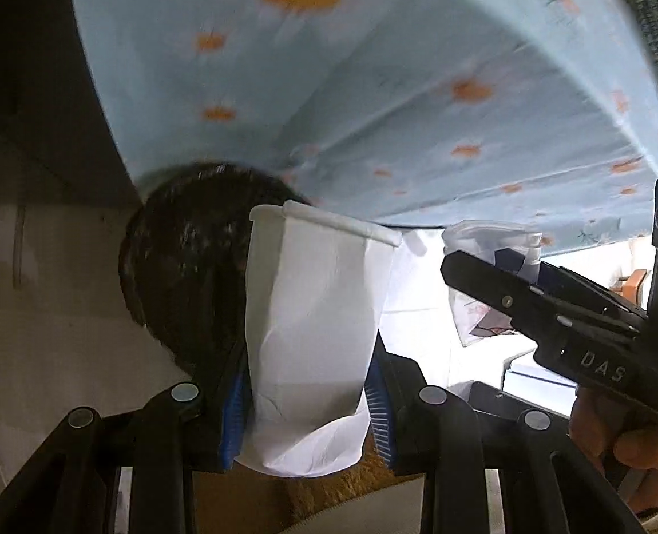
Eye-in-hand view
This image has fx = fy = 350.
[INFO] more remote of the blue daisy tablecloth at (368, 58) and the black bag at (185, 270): The black bag
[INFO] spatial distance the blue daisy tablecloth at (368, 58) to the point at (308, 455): 15.6 centimeters
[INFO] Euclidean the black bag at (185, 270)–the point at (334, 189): 22.9 centimeters
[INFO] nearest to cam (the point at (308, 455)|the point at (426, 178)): The point at (308, 455)
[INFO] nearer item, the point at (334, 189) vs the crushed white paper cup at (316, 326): The crushed white paper cup at (316, 326)
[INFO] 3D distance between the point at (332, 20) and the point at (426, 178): 24.5 centimeters
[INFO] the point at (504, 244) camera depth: 19.3 centimeters
